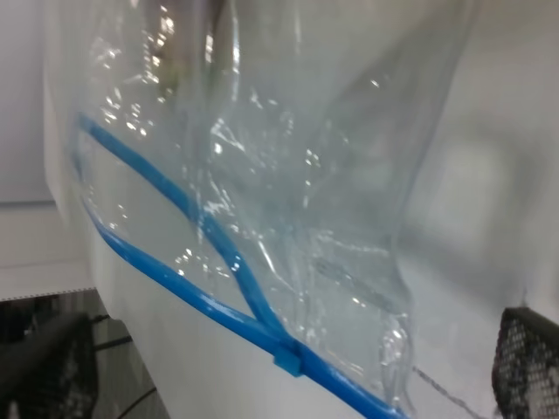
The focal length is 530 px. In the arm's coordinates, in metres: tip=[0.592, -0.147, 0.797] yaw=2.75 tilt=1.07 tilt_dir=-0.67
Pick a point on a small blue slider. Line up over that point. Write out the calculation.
Small blue slider: pixel (288, 360)
Going straight down, the gripper lands at: (489, 296)
Offset right in the image ≈ -0.047 m
Offset up in the image ≈ -0.029 m
Image right, in the arm's axes = (cos(yaw), sin(yaw)) = (cos(2.75), sin(2.75)) = (-0.924, 0.382)
Image up, in the arm's axes = (-sin(yaw), cos(yaw)) = (-0.382, -0.924)
Move = offset right × image right + offset up × image up = -0.047 × (-0.924, 0.382) + (-0.029) × (-0.382, -0.924) = (0.055, 0.009) m
Goal = tip + move = (0.592, -0.147) + (0.055, 0.009) = (0.647, -0.138) m
Length of the move = √(0.055² + 0.009²) = 0.056 m
Lined up already (within 0.02 m)? 0.056 ≥ 0.02, so no
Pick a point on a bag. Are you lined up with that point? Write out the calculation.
Bag: pixel (288, 175)
Going straight down, the gripper lands at: (489, 296)
Offset right in the image ≈ -0.107 m
Offset up in the image ≈ 0.027 m
Image right, in the arm's axes = (cos(yaw), sin(yaw)) = (cos(2.75), sin(2.75)) = (-0.924, 0.382)
Image up, in the arm's axes = (-sin(yaw), cos(yaw)) = (-0.382, -0.924)
Move = offset right × image right + offset up × image up = -0.107 × (-0.924, 0.382) + 0.027 × (-0.382, -0.924) = (0.089, -0.066) m
Goal = tip + move = (0.592, -0.147) + (0.089, -0.066) = (0.681, -0.213) m
Length of the move = √(0.089² + (-0.066)²) = 0.111 m
Lined up (within 0.02 m)? 0.111 ≥ 0.02, so no
